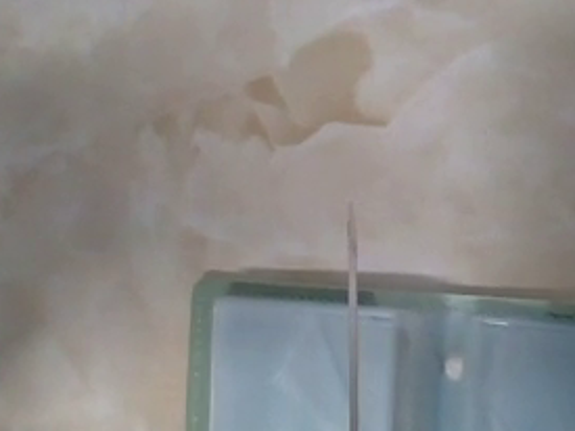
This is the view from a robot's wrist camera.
Please compare the spot at pixel <331, 402> and the spot at pixel <540, 256> and say which is nearer to the camera. Answer: the spot at pixel <540, 256>
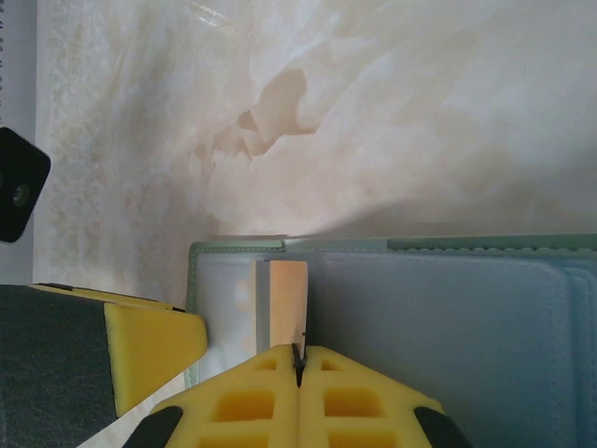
Please compare the spot at pixel <220, 60> and the spot at pixel <448, 246> and say which is nearer to the camera. Answer: the spot at pixel <448, 246>
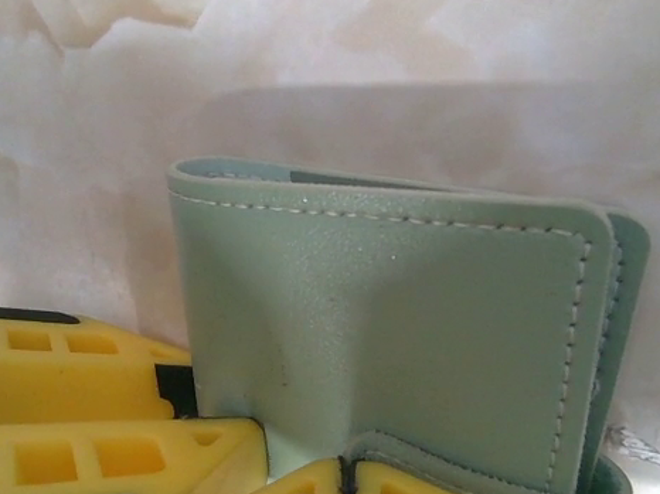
Please compare the spot at pixel <20, 320> and the spot at pixel <595, 300> and say which is nearer to the camera. Answer: the spot at pixel <595, 300>
